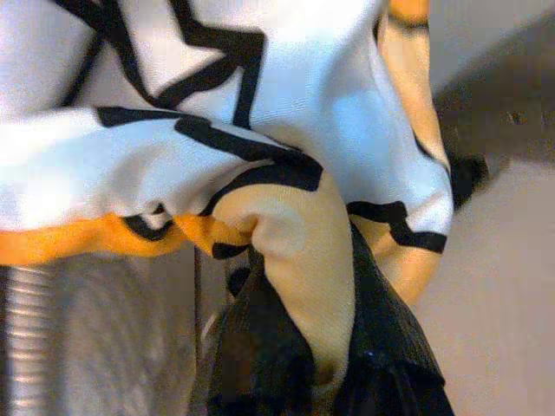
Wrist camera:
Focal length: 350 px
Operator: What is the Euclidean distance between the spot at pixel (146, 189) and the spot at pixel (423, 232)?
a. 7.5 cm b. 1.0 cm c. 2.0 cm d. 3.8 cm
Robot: a. 7.5 cm
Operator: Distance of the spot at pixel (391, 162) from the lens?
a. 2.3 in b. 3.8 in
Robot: b. 3.8 in
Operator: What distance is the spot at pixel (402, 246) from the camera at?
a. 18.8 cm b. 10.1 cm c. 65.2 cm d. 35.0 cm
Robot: b. 10.1 cm
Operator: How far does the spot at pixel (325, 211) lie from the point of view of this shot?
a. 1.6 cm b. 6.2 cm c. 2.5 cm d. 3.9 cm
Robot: b. 6.2 cm
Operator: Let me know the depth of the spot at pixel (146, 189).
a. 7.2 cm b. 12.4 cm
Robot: a. 7.2 cm
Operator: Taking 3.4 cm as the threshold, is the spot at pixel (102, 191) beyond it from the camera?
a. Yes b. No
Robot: a. Yes
